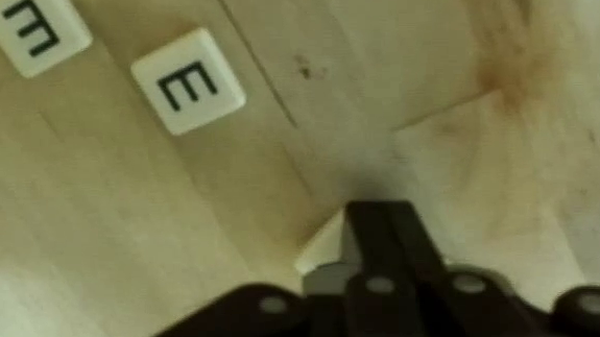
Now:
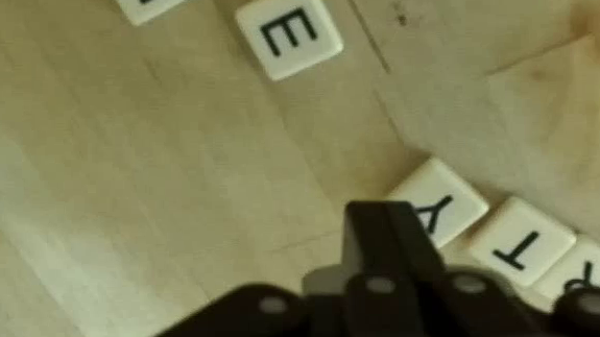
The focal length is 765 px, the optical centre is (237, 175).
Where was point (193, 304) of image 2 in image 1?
out of view
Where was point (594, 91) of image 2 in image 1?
[505, 146]
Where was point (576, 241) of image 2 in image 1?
hidden
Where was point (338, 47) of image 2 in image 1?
[241, 101]
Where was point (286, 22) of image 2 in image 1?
[184, 76]
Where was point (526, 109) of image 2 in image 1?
[437, 164]
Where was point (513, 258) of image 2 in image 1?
hidden
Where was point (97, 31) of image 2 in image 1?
out of view
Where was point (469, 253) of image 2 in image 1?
hidden
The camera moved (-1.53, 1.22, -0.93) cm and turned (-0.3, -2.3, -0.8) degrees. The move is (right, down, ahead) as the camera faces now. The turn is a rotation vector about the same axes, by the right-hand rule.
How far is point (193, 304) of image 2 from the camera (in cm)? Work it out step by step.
Match in image 1: out of view, so can't triangulate
Depth by eye ≈ 22.3 cm
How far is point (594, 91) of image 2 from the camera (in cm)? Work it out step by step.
Match in image 1: (505, 146)
Lens distortion: small
With the camera's turn undone = (505, 146) rotated by (0.3, 2.3, 0.8) degrees = (540, 146)
Disparity in y = 146 - 91 = 55 px
Pixels from centre = 146 - 175 = -29 px
Depth = (focal length · move down - pixels from centre · move ahead) / disparity = (765 · 1.22 - (-29) · (-0.93)) / 55 = (933.3 - 26.97) / 55 = 906.33 / 55 = 16.5 cm
